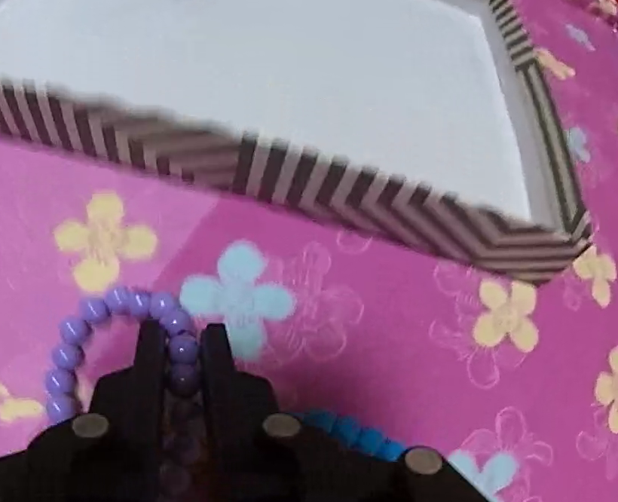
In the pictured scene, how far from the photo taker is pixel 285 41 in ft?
0.768

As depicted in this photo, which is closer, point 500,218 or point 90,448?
point 90,448

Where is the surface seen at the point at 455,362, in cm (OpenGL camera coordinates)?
(5.9, -4.3, -17.0)

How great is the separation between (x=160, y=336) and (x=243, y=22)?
0.195 metres

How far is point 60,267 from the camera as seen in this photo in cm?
14.7

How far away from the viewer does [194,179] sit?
171 mm

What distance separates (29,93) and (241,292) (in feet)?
0.348

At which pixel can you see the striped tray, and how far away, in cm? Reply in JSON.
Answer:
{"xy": [270, 169], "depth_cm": 15.8}

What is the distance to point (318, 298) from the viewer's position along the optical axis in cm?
16.7

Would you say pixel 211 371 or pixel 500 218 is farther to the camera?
pixel 500 218

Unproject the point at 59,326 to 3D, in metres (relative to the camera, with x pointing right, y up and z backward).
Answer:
(-0.081, -0.027, -0.136)

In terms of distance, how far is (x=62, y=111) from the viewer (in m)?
0.143

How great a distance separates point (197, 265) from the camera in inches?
6.35

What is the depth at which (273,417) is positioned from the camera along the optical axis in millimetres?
86

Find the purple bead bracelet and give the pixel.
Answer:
(74, 350)

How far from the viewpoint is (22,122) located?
0.493 ft

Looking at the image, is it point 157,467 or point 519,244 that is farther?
point 519,244

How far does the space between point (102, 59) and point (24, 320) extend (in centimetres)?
13.8

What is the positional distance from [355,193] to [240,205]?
0.152ft
